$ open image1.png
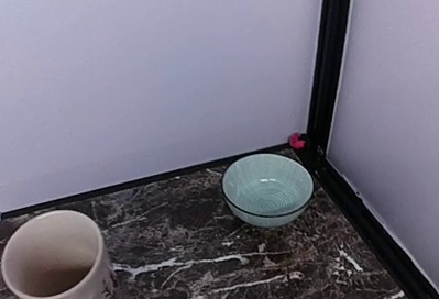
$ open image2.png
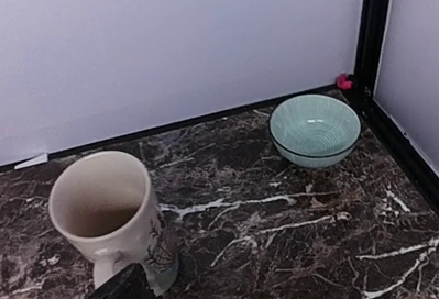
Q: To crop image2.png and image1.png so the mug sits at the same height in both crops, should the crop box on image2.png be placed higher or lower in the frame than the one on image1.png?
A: higher
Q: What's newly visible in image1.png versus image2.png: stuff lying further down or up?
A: up
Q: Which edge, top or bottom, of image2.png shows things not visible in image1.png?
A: bottom
